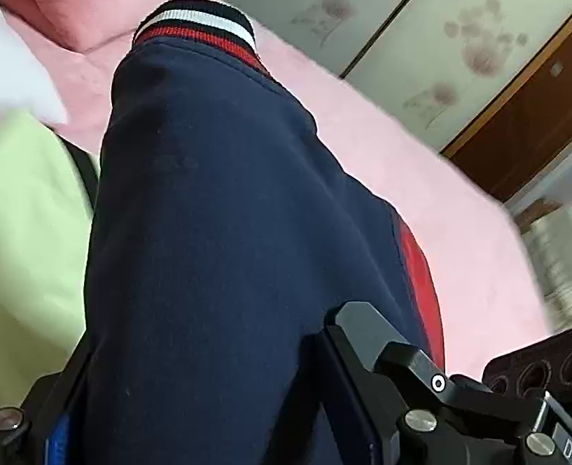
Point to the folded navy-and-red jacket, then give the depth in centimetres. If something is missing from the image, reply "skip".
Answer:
(225, 244), 10.3 cm
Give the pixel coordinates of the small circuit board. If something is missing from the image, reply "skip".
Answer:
skip
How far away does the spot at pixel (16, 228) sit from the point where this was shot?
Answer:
26.4 cm from the camera.
